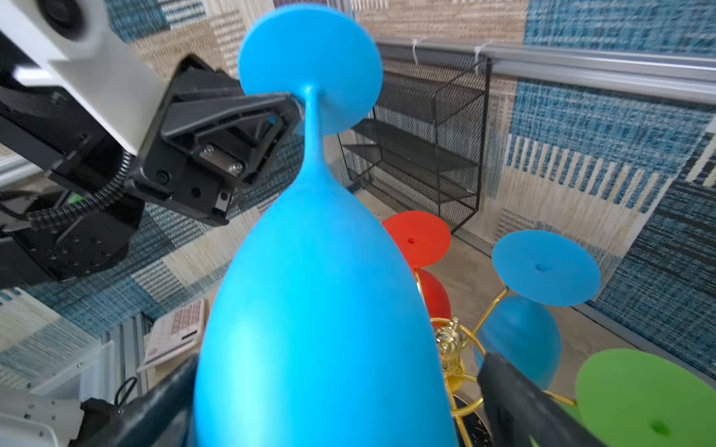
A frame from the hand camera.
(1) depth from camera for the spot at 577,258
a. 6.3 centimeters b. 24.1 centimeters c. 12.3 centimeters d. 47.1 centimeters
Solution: b
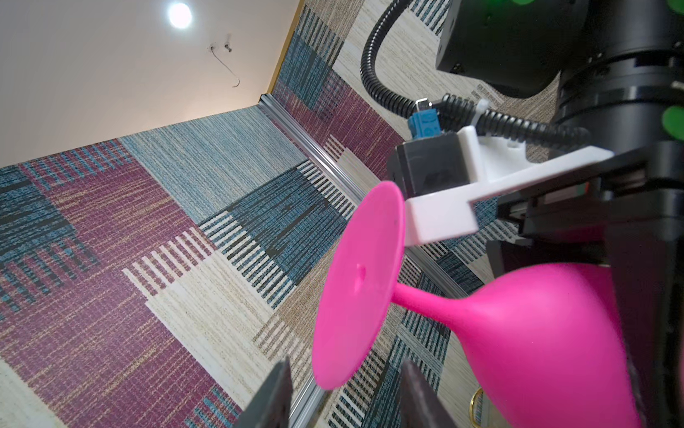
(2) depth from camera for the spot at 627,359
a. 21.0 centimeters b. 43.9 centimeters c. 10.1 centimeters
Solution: c
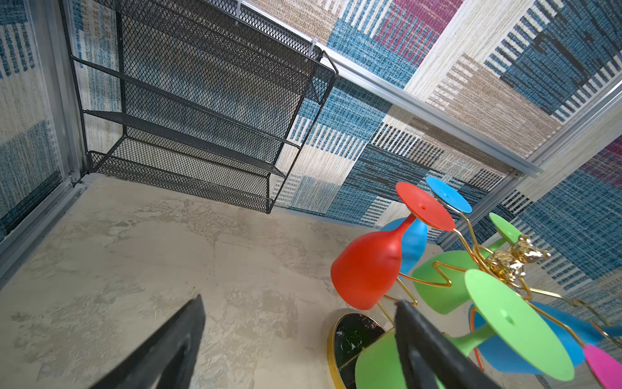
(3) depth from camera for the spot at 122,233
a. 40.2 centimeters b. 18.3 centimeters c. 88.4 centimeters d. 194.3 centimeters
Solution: a
